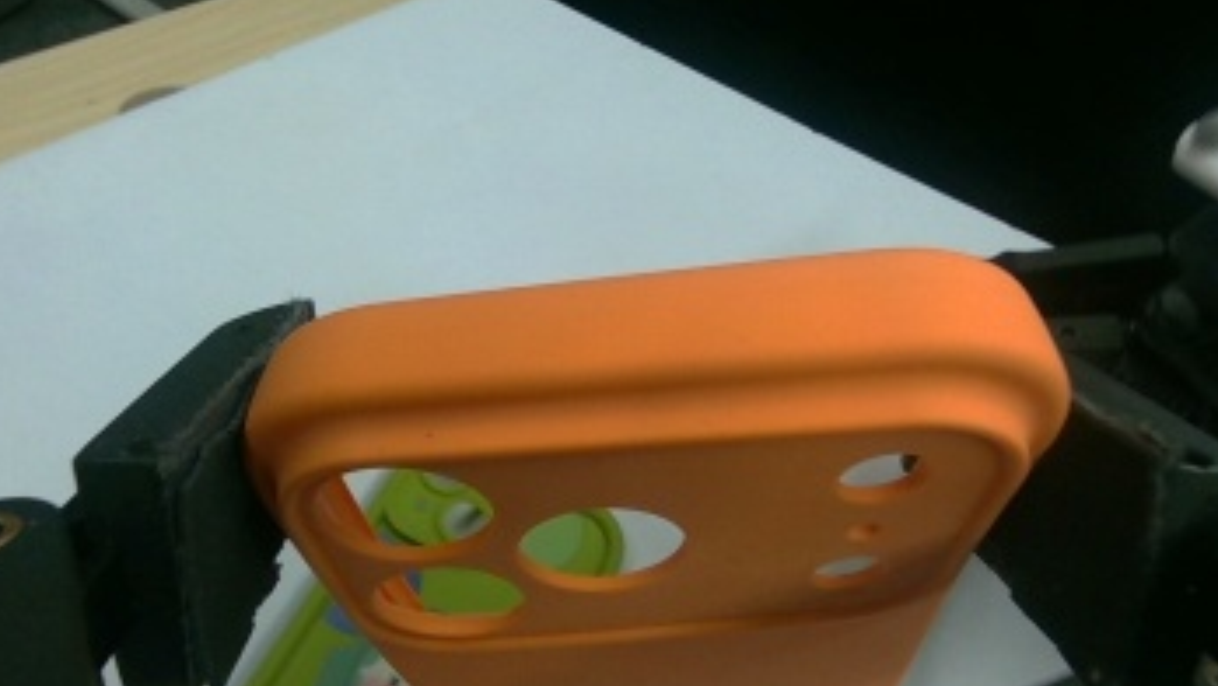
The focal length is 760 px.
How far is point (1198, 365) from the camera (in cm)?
17.6
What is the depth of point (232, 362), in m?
0.079
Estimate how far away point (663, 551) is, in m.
0.250
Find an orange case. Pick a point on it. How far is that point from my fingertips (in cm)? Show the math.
Where the fingertips would meet: at (614, 348), depth ≈ 11.4 cm
Orange case: at (810, 404), depth ≈ 6.1 cm
Ahead = object depth - fingertip depth = 6.1 - 11.4 = -5.3 cm
Right of the fingertips ≈ 1.1 cm
Down from the fingertips ≈ 0.1 cm
Total distance = √(ahead² + right² + down²) = √((-5.3)² + 1.1² + 0.1²) = 5.4 cm
